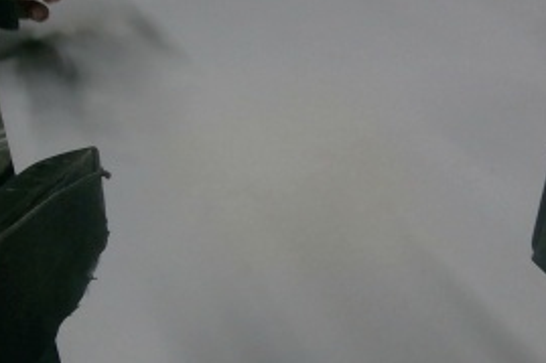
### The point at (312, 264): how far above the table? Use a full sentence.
Relative to the table, the height of the point at (312, 264) is 0.0 in.

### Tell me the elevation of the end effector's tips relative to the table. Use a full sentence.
The fingertips are 4.9 in off the table.

